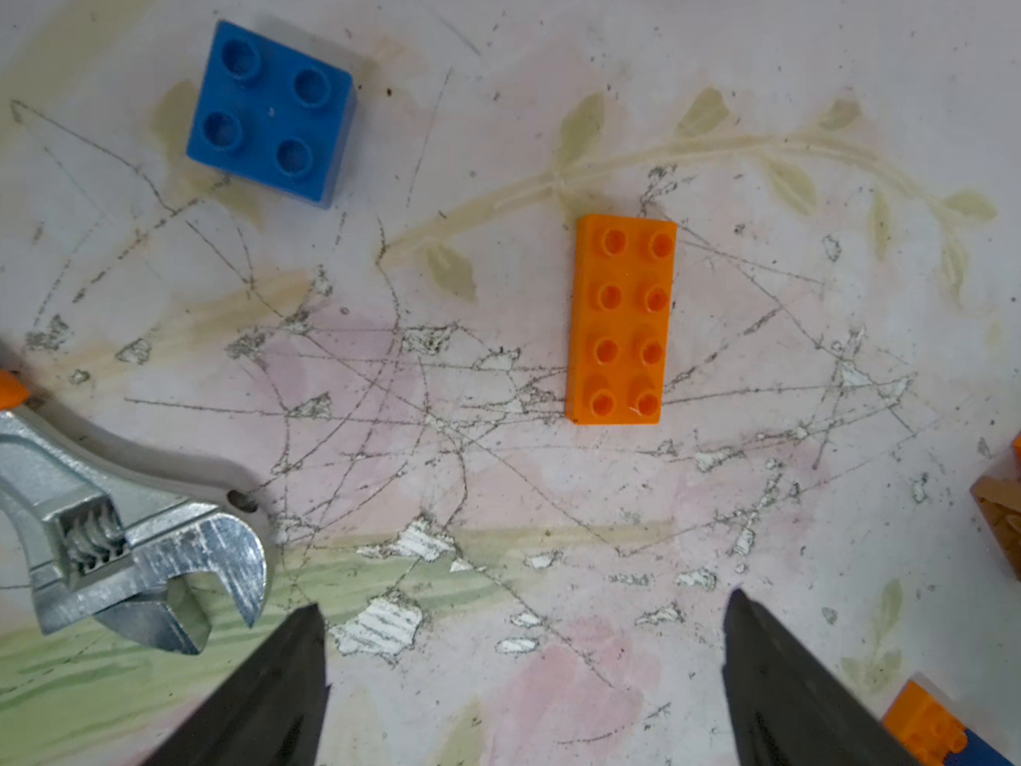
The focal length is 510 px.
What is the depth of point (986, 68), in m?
0.202
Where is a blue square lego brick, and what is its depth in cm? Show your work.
Position in the image: (276, 102)
Endpoints: (250, 179), (296, 50)
Apparent size = sqrt((296 - 250)**2 + (179 - 50)**2) = 137 px
True size ~ 3.2 cm
Depth = focal length * true size / apparent size = 510 * 3.2 / 137 = 11.9 cm
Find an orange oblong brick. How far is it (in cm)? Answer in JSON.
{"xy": [920, 724], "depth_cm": 22.7}
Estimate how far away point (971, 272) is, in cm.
21.4
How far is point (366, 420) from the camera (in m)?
0.159
